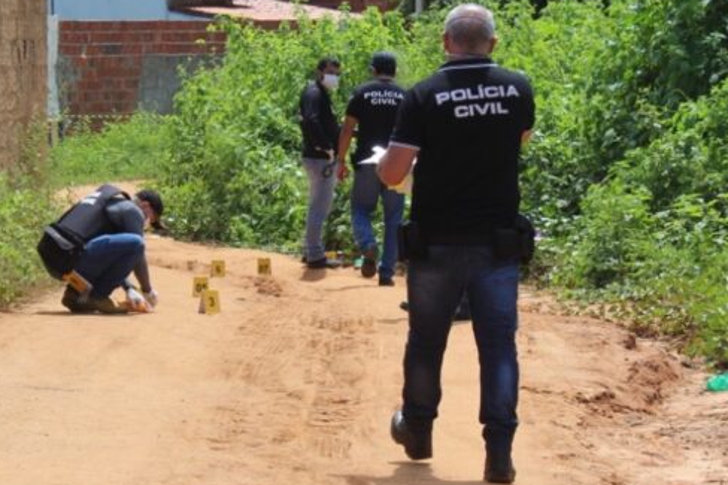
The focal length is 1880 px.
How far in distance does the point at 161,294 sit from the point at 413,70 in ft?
19.8

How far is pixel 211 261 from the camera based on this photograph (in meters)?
17.5

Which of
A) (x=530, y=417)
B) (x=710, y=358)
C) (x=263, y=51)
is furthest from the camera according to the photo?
(x=263, y=51)

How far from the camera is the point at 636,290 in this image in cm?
1416

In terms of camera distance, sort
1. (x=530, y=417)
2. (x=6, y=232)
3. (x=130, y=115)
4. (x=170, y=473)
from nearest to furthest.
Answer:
1. (x=170, y=473)
2. (x=530, y=417)
3. (x=6, y=232)
4. (x=130, y=115)

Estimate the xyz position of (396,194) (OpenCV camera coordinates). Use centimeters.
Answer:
(25, -38, 1491)

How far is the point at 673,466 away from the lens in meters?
9.16

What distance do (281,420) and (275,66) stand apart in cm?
1148

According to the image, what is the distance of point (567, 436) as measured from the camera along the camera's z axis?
9.55 m

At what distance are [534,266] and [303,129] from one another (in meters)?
2.36

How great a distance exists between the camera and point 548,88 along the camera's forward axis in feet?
60.4

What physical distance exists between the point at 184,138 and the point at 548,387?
1038 cm

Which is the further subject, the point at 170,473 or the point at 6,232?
the point at 6,232

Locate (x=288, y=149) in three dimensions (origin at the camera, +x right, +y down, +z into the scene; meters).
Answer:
(-0.81, -1.00, 20.29)

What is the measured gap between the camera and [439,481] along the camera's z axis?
26.5 ft

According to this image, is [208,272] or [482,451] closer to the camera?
[482,451]

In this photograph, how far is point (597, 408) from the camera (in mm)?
10525

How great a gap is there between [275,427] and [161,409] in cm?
67

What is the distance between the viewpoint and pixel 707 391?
11.2 m

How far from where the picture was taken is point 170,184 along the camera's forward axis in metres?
20.8

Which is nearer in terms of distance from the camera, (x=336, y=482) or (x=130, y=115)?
(x=336, y=482)

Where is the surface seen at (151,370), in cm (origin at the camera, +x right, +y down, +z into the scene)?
(-125, 75, 1098)

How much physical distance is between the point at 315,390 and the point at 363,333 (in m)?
2.23
